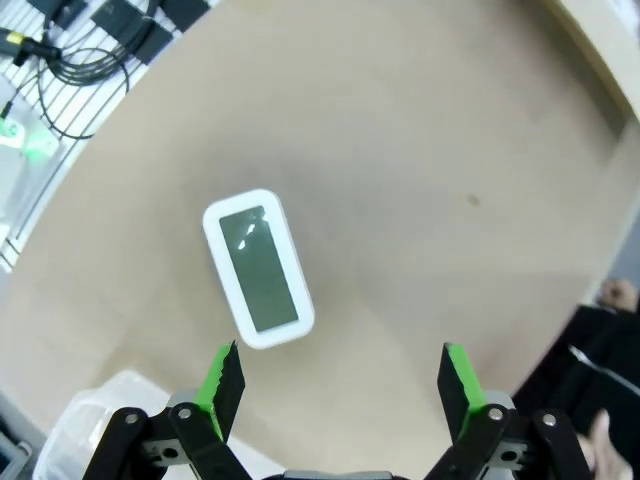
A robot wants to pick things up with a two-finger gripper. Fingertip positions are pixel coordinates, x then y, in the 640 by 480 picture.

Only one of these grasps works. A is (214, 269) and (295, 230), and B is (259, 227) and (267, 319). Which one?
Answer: A

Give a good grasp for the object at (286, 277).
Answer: [[215, 280], [305, 251]]

